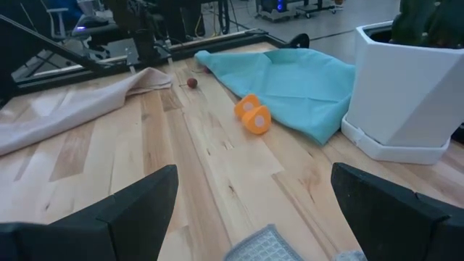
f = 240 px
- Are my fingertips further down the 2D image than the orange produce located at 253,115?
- Yes.
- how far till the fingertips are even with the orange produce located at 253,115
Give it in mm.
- 246 millimetres.
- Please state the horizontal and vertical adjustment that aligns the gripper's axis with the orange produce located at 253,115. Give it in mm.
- Right: 20 millimetres; down: 47 millimetres.
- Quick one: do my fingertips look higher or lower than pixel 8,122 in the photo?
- Lower.
